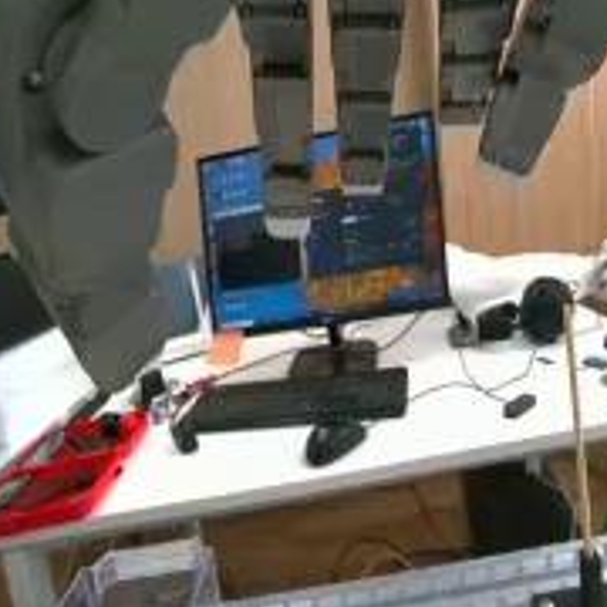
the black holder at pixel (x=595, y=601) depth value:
299mm
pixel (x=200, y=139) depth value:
2696mm
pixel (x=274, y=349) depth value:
1222mm
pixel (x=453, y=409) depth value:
773mm
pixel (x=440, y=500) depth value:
1817mm
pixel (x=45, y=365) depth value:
1121mm
